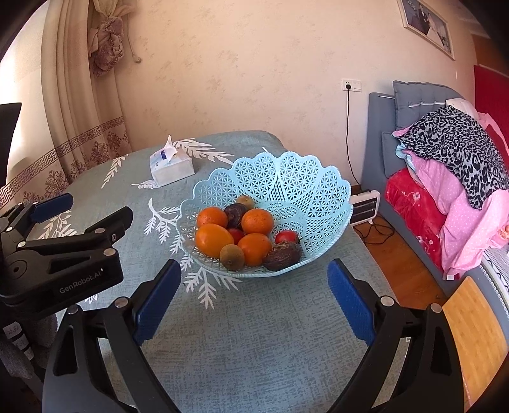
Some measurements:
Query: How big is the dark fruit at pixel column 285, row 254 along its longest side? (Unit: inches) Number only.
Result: 1.6
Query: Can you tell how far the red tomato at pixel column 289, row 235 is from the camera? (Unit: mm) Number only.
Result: 215
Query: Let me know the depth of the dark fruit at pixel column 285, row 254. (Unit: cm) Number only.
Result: 17.8
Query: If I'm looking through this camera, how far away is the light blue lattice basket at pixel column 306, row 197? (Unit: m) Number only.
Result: 0.278
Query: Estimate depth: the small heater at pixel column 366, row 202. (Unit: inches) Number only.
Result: 46.1
